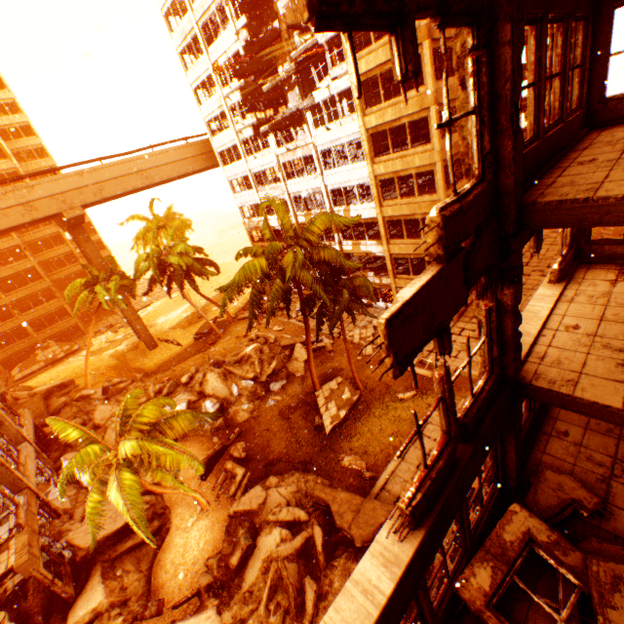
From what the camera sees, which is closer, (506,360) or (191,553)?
(506,360)

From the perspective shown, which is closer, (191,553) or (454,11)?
(454,11)

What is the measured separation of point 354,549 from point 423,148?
21232 mm

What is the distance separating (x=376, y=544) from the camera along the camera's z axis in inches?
149

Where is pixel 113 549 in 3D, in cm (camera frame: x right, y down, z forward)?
(-910, 1089, 1431)

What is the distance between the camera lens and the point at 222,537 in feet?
48.8

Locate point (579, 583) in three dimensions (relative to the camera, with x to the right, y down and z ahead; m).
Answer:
(4.20, 4.26, 4.90)

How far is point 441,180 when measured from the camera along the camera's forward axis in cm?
1947

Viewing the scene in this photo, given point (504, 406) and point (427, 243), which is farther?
point (504, 406)

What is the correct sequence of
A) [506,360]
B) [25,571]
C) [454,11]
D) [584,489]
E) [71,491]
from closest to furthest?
[454,11] → [506,360] → [584,489] → [25,571] → [71,491]

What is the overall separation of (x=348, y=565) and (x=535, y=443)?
27.6 ft

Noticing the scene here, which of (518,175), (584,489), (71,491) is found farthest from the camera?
(71,491)

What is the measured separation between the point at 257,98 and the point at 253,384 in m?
30.5

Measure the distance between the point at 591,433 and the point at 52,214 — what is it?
127ft

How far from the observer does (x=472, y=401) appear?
4695 millimetres

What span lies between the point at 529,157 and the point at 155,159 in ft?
123

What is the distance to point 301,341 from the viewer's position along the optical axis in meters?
26.2

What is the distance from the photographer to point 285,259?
1407 centimetres

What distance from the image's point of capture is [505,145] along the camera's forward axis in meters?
3.61

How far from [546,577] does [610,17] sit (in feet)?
32.9

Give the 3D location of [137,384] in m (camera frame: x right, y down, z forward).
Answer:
(-14.63, 6.11, 26.23)

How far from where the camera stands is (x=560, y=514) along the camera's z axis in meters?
5.90

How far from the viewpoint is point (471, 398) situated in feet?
15.4
